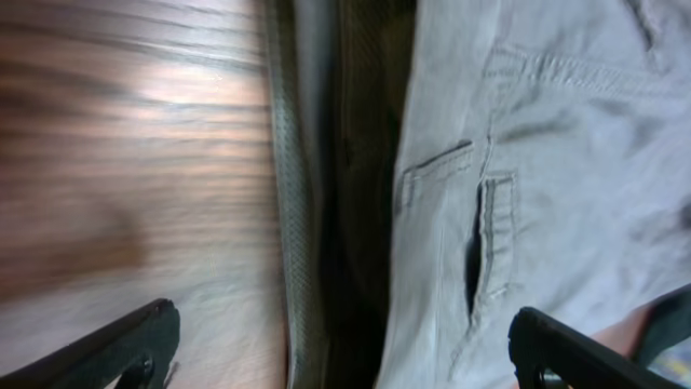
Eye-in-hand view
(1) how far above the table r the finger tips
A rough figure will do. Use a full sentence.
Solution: The tool tip's height over the table is 4 centimetres.
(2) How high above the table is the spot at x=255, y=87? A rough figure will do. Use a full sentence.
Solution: Relative to the table, the height of the spot at x=255, y=87 is 0 centimetres.
